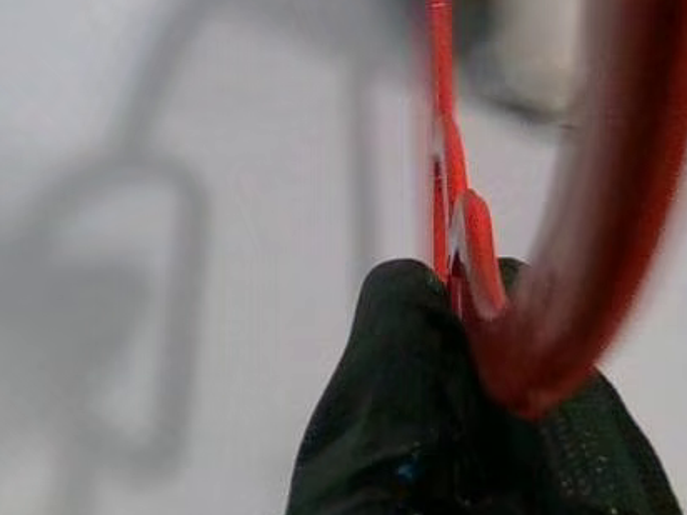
Q1. For this image, is point (200, 134) less than 100 millimetres away from the camera? Write 1 for yes and 0 for no.
A1. 0

Q2. Is it point (174, 375) or point (382, 400) that's farther from the camera?
A2. Point (174, 375), it's more distant.

Q3. At what distance from the camera does point (297, 250) appear in millimeters?
A3. Somewhere near 174 millimetres.

